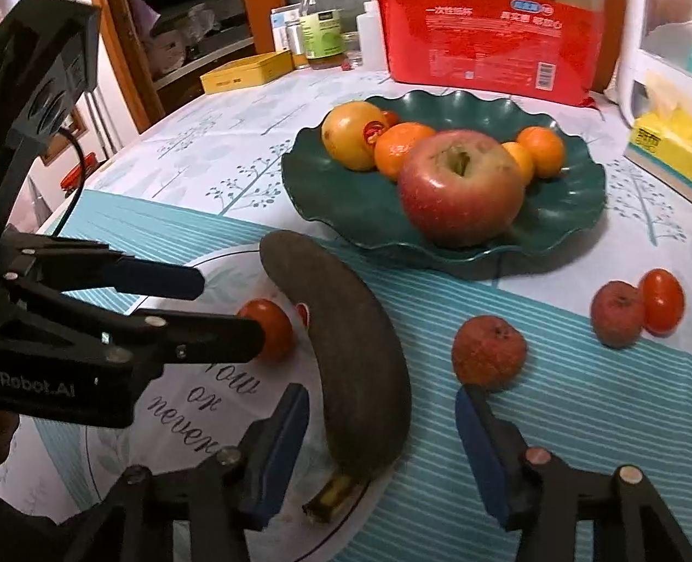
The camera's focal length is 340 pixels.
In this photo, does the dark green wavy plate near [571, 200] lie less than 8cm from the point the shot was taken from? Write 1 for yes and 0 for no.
0
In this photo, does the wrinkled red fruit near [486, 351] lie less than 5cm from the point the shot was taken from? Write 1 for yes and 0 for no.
0
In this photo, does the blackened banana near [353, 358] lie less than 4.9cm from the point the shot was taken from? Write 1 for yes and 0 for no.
0
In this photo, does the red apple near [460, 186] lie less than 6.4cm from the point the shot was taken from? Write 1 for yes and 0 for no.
0
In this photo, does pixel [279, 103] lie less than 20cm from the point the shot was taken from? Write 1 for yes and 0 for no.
0
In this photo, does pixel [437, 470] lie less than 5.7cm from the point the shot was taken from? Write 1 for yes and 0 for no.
0
